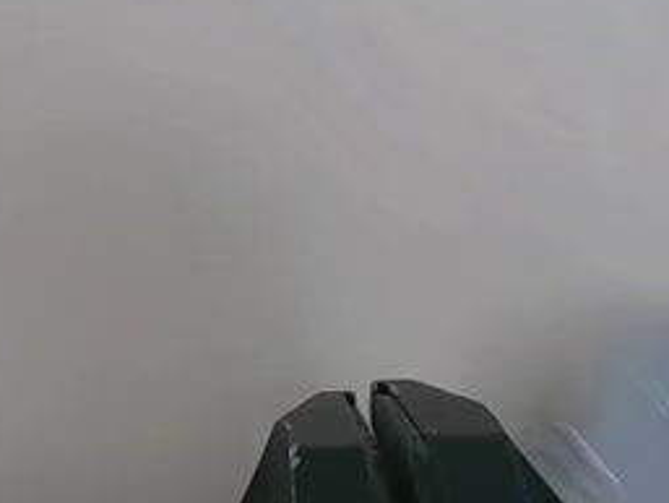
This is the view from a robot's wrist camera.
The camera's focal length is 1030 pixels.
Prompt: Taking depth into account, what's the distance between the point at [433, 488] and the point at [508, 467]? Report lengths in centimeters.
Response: 0.7 cm or so.

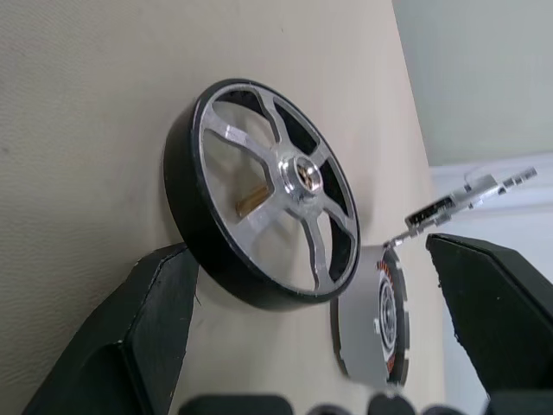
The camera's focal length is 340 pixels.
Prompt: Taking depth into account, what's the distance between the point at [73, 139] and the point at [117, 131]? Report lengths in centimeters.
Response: 1.2 cm or so.

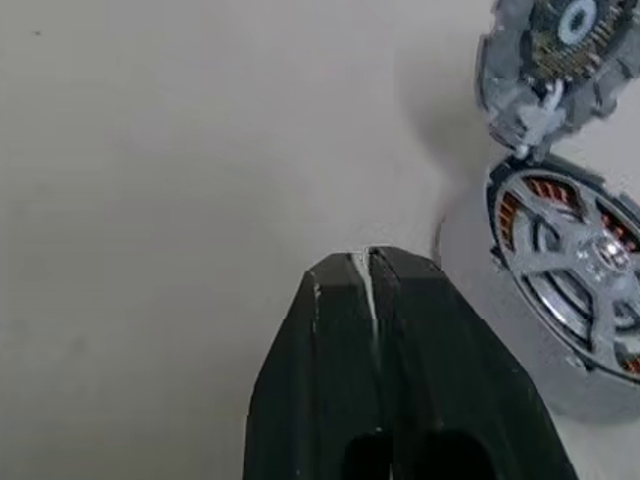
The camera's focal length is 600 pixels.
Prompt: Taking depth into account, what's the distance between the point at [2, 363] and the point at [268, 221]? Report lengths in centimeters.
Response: 6.9 cm or so.

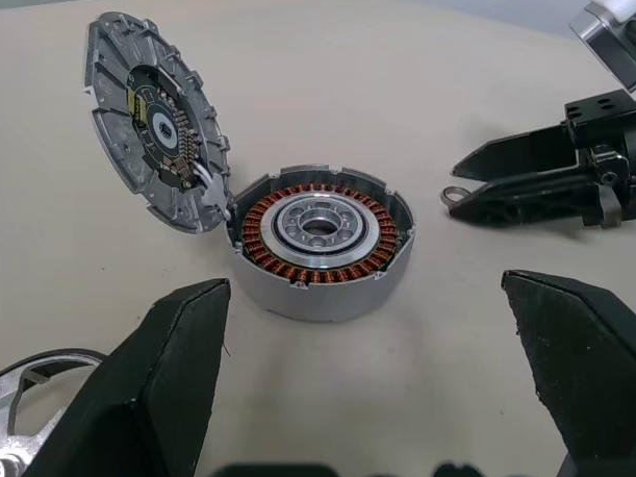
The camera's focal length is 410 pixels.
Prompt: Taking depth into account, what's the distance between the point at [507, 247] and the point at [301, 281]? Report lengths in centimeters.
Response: 11.2 cm or so.

